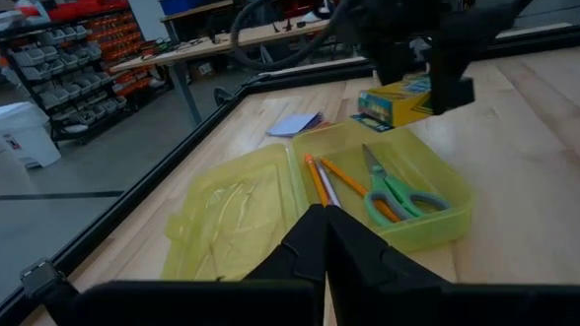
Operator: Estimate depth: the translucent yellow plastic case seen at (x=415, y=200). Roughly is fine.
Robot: approximately 31 centimetres
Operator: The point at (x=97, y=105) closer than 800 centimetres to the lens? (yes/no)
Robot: yes
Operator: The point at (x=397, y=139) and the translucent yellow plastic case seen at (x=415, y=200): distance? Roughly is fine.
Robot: approximately 12 centimetres
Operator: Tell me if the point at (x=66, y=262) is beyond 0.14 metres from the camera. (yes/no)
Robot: yes
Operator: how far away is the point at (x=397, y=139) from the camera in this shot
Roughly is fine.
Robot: approximately 41 centimetres
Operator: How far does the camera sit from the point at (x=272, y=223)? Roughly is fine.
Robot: approximately 34 centimetres
